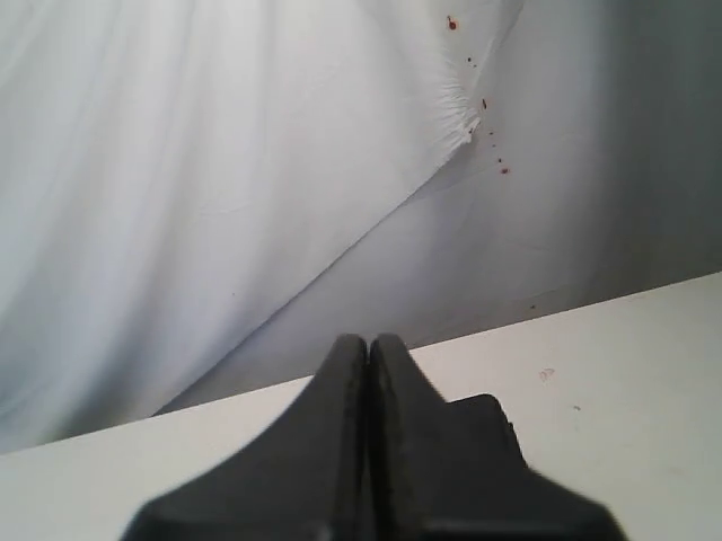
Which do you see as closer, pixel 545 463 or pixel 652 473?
pixel 652 473

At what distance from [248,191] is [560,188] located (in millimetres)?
506

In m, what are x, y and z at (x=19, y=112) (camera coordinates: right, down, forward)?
(-0.542, -0.216, 0.892)

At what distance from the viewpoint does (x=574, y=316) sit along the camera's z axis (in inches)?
25.66

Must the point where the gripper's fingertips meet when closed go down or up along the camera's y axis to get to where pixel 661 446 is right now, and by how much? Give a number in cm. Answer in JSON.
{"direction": "down", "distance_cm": 11.6}

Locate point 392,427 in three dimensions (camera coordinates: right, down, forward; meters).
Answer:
(0.005, 0.026, 0.081)

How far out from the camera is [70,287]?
96.1cm

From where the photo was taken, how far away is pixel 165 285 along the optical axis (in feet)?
3.151

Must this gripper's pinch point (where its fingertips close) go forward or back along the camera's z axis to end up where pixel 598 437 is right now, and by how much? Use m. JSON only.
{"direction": "forward", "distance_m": 0.331}

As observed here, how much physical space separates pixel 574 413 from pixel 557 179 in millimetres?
500

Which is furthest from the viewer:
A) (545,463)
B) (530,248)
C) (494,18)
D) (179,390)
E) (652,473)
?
(179,390)

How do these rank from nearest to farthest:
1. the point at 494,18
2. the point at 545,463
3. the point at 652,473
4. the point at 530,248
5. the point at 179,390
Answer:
the point at 652,473 < the point at 545,463 < the point at 494,18 < the point at 530,248 < the point at 179,390

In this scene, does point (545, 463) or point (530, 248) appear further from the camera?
point (530, 248)

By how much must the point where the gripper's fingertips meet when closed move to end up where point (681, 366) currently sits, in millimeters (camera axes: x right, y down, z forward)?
(286, 73, 383)

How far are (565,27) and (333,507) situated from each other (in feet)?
3.016

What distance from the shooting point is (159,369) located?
1.005m

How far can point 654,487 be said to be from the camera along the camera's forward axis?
0.389 metres

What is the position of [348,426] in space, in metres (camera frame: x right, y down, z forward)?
(-0.002, 0.025, 0.079)

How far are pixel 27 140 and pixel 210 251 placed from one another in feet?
1.098

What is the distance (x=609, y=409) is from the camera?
479 millimetres

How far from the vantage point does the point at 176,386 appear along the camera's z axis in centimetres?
101.4

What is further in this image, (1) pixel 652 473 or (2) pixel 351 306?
(2) pixel 351 306

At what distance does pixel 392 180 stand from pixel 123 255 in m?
0.466

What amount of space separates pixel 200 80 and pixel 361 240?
14.20 inches

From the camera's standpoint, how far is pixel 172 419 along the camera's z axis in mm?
749

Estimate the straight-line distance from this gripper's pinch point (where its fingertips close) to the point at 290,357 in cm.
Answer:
90.5

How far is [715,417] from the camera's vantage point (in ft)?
1.417
